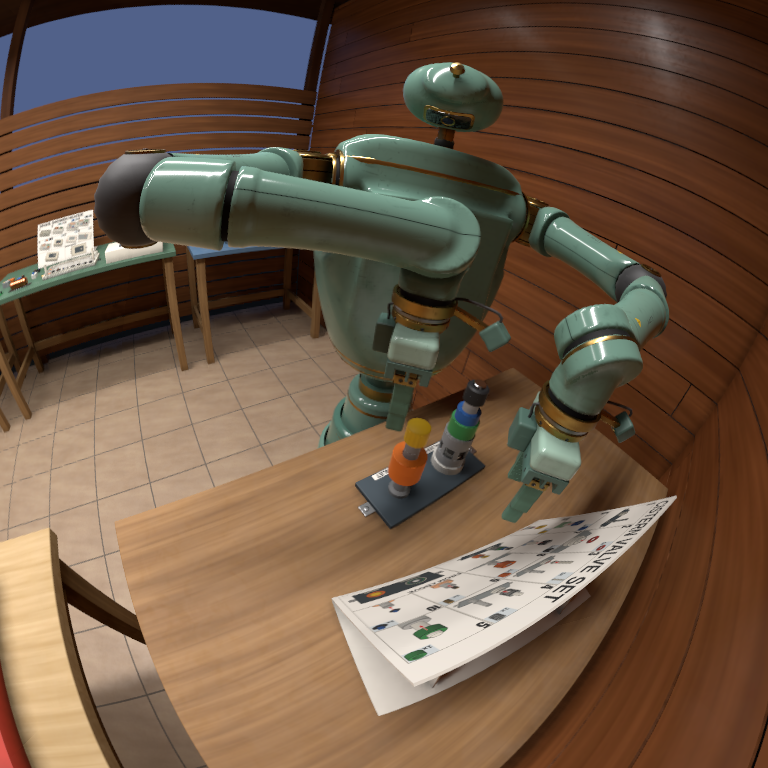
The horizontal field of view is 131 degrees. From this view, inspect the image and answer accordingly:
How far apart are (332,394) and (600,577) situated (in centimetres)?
171.2

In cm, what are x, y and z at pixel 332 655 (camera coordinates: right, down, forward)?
(-7.0, 37.1, 34.9)

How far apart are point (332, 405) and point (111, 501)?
131.2cm

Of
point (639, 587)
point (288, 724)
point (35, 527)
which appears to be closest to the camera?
point (288, 724)

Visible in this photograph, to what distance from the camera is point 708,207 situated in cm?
56.1

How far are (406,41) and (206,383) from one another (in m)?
2.350

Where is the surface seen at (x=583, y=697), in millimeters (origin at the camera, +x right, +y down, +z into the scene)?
(294, 463, 272)

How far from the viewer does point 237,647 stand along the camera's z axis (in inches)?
12.90

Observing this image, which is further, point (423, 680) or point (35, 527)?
point (35, 527)

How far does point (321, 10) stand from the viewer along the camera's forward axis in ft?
4.508

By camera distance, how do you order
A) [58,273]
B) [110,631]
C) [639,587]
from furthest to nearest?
[58,273] > [110,631] > [639,587]

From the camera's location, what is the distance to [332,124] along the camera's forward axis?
184.3 centimetres

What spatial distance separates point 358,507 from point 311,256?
2384 millimetres

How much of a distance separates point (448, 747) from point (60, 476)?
1.920m

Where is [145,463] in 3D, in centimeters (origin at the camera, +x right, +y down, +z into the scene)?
(-116.9, 39.0, 132.0)

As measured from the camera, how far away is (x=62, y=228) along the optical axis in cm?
123.8

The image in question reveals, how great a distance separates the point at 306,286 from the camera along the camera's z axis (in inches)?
106.97

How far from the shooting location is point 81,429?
134.6cm

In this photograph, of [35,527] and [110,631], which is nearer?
[110,631]

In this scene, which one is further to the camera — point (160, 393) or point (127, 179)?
point (160, 393)

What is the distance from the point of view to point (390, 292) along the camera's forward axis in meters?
0.569

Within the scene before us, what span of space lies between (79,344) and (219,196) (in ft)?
9.766

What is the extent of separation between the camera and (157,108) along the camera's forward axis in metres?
1.287
